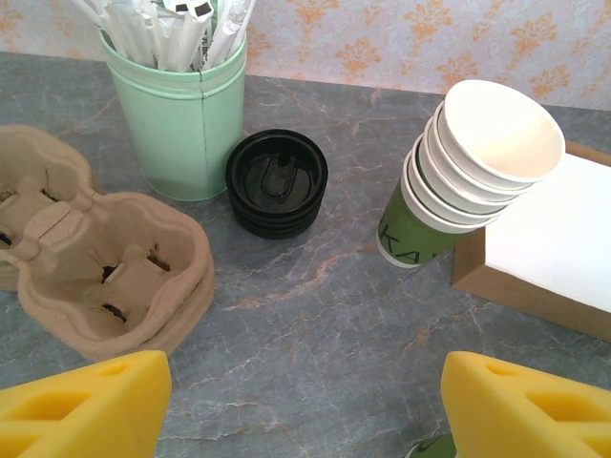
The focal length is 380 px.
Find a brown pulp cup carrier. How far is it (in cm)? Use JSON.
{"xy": [115, 267], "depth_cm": 28.4}
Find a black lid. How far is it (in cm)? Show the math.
Position in the image: (277, 174)
Endpoints: (260, 227), (290, 131)
Apparent size = √((290 − 260)² + (227 − 131)²) = 101 px
True size ≈ 9.3 cm
Depth = focal length × true size / apparent size = 380 × 9.3 / 101 = 35.0 cm
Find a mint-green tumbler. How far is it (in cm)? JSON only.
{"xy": [183, 116], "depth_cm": 28.6}
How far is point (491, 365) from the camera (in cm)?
8.1
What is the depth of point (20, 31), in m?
0.441
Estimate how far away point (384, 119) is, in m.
0.491
